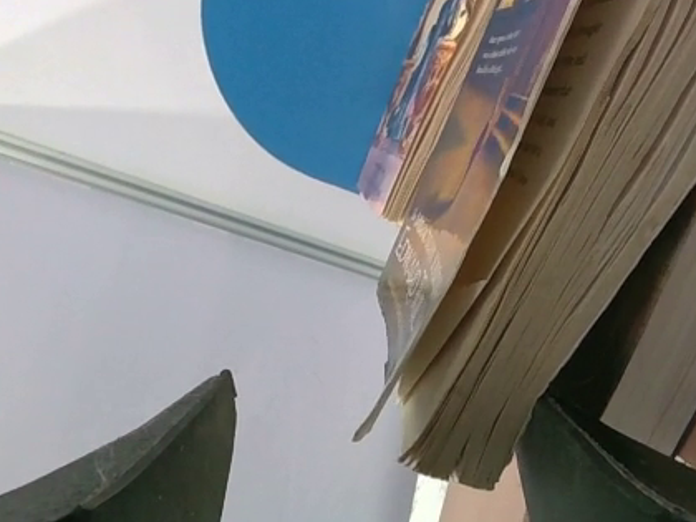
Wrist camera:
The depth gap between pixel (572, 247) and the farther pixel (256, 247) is 39 in.
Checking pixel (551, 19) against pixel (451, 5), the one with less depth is pixel (551, 19).
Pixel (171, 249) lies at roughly 42 in from the camera.
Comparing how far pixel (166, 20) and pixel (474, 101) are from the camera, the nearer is pixel (474, 101).
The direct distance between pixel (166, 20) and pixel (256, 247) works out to 20 in.
